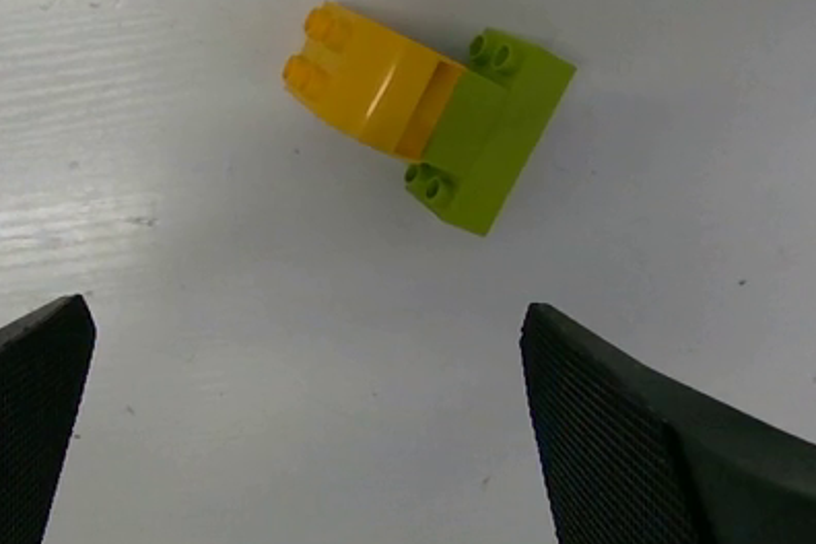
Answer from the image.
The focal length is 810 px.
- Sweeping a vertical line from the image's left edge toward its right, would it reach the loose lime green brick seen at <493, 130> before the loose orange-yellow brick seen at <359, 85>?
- No
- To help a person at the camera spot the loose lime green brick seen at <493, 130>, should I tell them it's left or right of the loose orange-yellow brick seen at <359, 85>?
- Right
